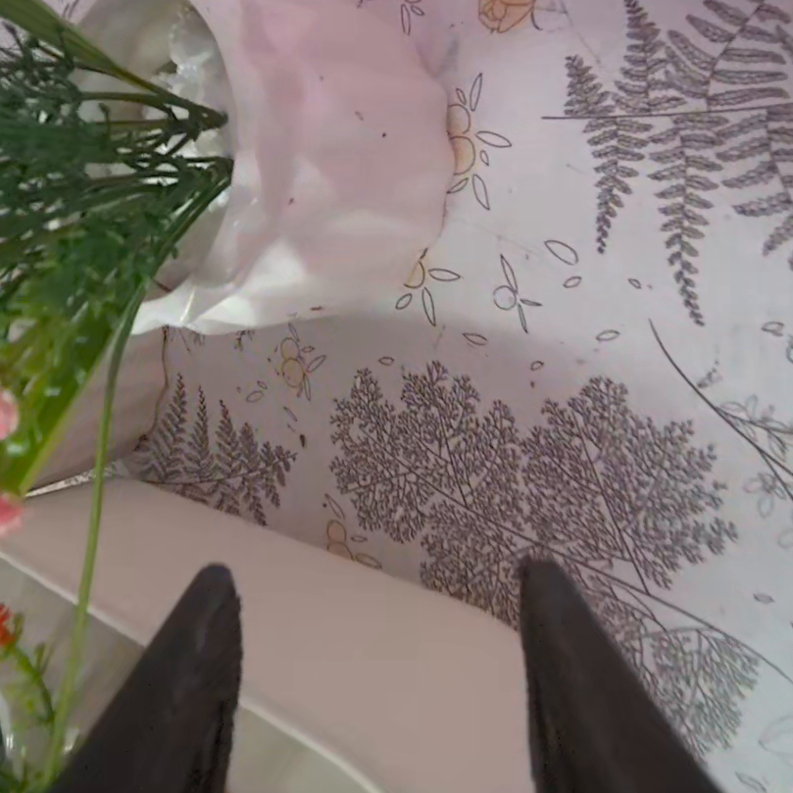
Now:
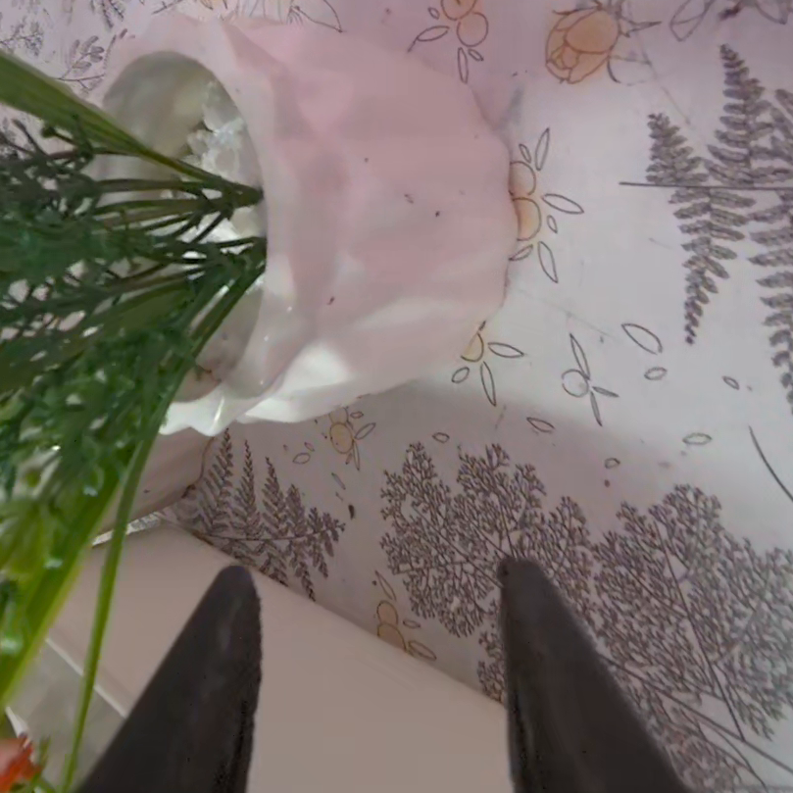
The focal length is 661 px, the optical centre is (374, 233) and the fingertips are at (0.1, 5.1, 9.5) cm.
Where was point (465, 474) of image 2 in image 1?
[408, 392]
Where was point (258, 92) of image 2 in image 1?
[228, 9]
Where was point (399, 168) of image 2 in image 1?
[352, 89]
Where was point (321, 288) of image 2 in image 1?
[283, 188]
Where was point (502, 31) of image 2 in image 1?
out of view
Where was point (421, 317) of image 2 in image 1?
[371, 231]
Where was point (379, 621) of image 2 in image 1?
[329, 540]
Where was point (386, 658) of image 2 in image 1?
[338, 569]
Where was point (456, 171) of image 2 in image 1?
[401, 104]
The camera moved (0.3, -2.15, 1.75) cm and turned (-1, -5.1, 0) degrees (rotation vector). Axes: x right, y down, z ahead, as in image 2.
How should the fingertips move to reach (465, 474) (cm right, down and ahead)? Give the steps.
Same point in image 1: (408, 392)
Lens distortion: small
Corrected for the turn = (408, 392) rotated by (1, 5.1, 0) degrees = (467, 381)
Parallax in y = 381 - 474 = -93 px
Pixels from centre = 381 - 233 = 148 px
Depth = (focal length * move down - pixels from centre * move ahead) / parallax = (661 * (-2.15) - 148 * 1.75) / (-93) = (-1421.15 - 259) / (-93) = -1680.15 / (-93) = 18.1 cm
Right of the camera ≈ 2.5 cm
Down from the camera ≈ 6.2 cm
From the fingertips = (right, down, depth) - fingertips = (2.5, 6.2, 18.1) - (0.1, 5.1, 9.5) = (2.4, 1.1, 8.6) cm
Between the fingers? no
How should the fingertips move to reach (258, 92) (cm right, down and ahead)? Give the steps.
Same point in image 1: (228, 9)
Lens distortion: small, but non-square pixels can throw off triangulation
Estimated depth ≈ 12.4 cm
Right of the camera = (x - centre x) * depth / focal length = (258 - 374) * 12.4 / 661 = -2.2 cm
Down from the camera = (y - centre y) * depth / focal length = (92 - 233) * 12.4 / 661 = -2.6 cm
From the fingertips = (right, down, depth) - fingertips = (-2.2, -2.6, 12.4) - (0.1, 5.1, 9.5) = (-2.3, -7.7, 2.9) cm
Between the fingers? no
